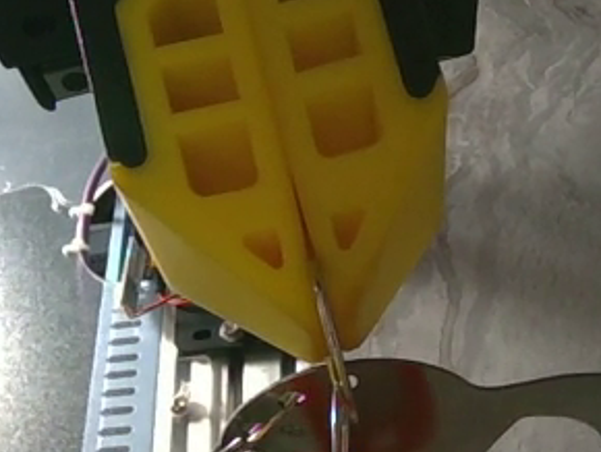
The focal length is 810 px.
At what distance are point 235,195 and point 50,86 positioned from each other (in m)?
0.08

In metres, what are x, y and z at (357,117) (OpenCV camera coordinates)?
(0.009, -0.016, 0.120)

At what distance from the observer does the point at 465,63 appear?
1.861ft

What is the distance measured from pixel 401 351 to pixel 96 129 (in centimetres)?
27.9

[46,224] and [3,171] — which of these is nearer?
[46,224]

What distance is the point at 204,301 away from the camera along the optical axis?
0.13m

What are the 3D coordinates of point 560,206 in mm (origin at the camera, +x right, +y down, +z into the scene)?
(158, -12, 486)

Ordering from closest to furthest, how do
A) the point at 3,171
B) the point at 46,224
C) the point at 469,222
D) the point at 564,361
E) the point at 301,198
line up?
the point at 301,198 → the point at 564,361 → the point at 469,222 → the point at 46,224 → the point at 3,171

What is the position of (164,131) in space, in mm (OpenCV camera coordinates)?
(-19, -14, 116)

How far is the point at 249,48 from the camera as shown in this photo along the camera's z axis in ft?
0.39

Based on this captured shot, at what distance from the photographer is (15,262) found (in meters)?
0.53

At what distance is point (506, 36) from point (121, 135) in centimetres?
50.8

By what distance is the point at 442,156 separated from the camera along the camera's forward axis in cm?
12.1

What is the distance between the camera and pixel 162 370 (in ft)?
1.53

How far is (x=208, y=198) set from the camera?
114mm

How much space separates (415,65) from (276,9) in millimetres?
22

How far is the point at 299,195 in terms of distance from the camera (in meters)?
0.11

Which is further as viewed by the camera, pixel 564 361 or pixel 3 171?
pixel 3 171

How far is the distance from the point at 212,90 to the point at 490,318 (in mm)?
357

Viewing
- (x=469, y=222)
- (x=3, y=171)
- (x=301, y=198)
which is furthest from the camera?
(x=3, y=171)

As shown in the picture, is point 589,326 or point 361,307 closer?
point 361,307

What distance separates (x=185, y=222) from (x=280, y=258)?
0.01 m

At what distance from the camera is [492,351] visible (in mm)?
438
